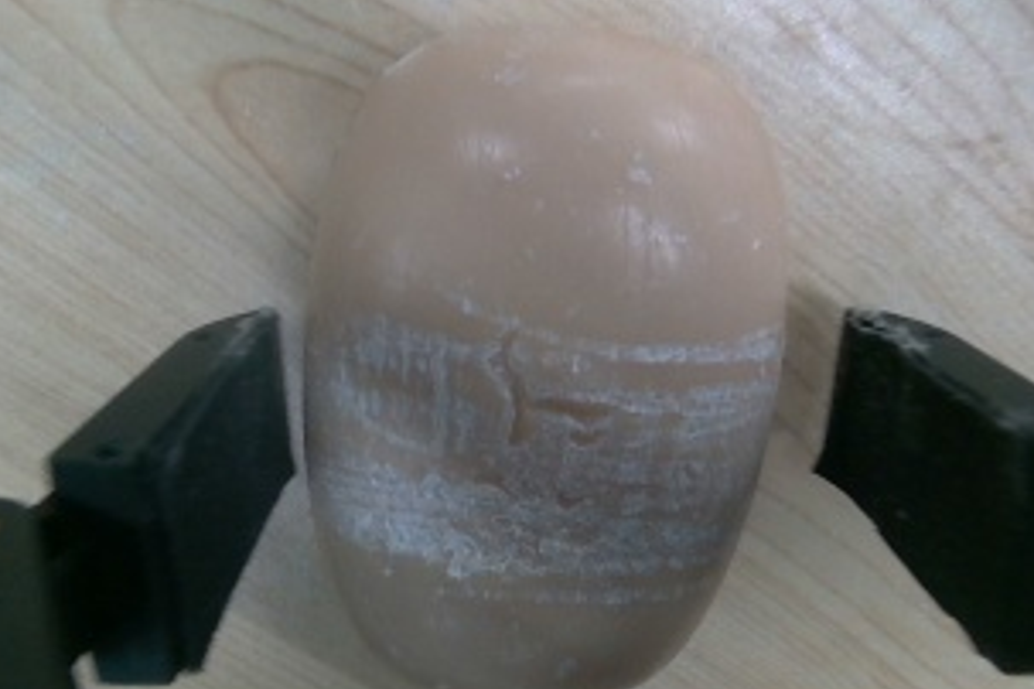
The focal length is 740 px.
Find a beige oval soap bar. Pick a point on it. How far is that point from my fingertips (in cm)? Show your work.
Where the fingertips would meet: pixel (576, 373), depth ≈ 11.2 cm
Beige oval soap bar: pixel (547, 366), depth ≈ 7.4 cm
Forward = object depth − fingertip depth = 7.4 − 11.2 = -3.8 cm
Right of the fingertips ≈ -0.6 cm
Down from the fingertips ≈ -0.3 cm
Distance = √(forward² + right² + down²) = √((-3.8)² + (-0.6)² + (-0.3)²) = 3.9 cm
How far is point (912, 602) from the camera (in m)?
0.120
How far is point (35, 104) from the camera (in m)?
0.099
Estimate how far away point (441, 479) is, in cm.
7.9
